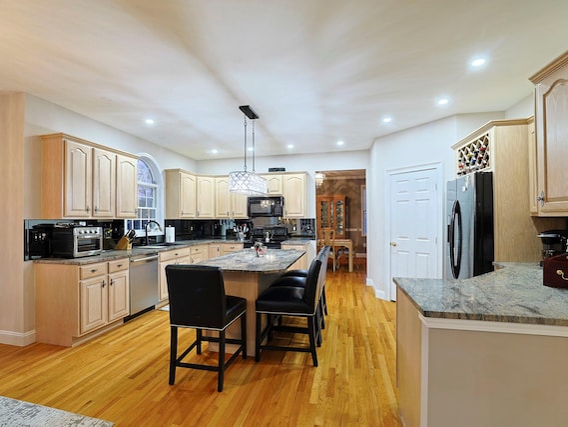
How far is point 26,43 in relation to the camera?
2136mm

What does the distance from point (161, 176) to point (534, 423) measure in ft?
18.1

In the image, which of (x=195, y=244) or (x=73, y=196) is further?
(x=195, y=244)

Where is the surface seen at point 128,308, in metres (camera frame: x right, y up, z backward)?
(-1.95, -1.18, -3.67)

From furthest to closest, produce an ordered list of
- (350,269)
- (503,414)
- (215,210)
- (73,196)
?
(350,269) > (215,210) > (73,196) > (503,414)

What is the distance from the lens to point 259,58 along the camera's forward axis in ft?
8.01

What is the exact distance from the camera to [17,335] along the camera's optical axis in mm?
3019

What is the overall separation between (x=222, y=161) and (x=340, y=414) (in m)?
5.50

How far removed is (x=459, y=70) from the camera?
8.99 ft

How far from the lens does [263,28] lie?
206 cm

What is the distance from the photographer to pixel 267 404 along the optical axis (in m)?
2.11

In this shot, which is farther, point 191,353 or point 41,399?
point 191,353

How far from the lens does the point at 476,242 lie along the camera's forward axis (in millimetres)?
2792

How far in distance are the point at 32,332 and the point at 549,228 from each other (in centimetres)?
515

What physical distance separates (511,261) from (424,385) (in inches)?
78.9

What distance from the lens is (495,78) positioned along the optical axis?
2.91 metres

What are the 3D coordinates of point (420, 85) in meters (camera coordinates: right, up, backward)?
(1.35, 1.26, -3.04)

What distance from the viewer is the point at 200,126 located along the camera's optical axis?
4.24 metres

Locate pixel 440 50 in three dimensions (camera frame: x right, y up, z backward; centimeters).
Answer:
(121, 127, -240)

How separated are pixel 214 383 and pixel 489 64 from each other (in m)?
3.49

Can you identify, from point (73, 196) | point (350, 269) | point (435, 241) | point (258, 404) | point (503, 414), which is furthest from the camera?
point (350, 269)

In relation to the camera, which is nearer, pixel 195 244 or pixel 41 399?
pixel 41 399

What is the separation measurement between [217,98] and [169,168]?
9.25 ft
